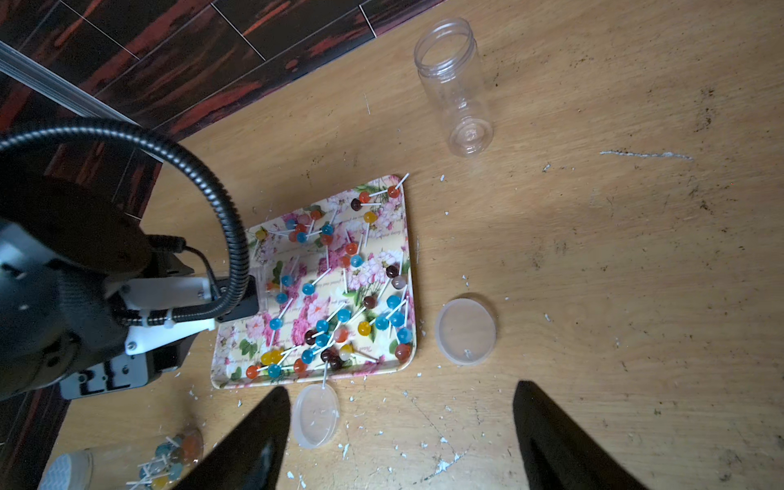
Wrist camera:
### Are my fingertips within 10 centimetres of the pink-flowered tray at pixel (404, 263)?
no

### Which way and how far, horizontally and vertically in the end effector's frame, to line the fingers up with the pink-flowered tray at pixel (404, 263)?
0.6 centimetres right, 6.7 centimetres down

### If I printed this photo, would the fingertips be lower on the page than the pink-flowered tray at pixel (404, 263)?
yes

